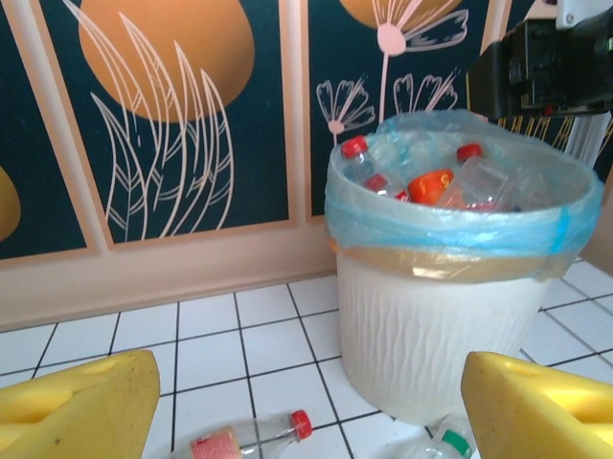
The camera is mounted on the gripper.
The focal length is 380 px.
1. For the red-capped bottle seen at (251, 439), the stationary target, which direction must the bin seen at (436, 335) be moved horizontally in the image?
Left
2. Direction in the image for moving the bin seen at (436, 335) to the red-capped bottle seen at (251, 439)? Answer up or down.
Down
